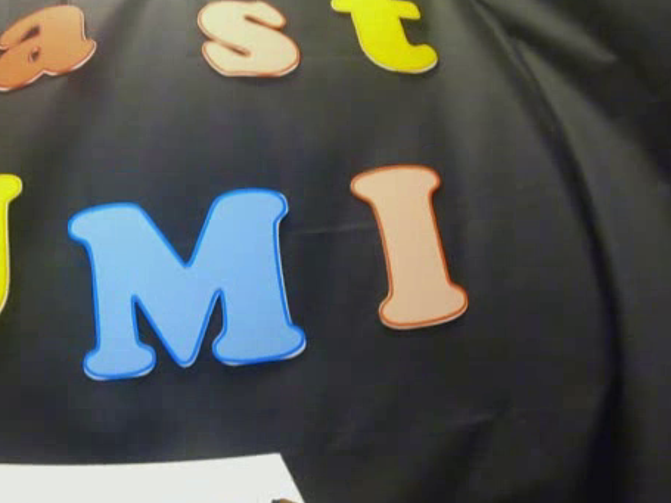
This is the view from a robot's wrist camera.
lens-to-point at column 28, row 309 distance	608 mm
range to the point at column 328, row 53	850 mm
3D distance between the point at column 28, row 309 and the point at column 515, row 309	765 mm
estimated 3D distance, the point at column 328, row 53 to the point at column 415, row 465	808 mm
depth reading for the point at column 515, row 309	750 mm
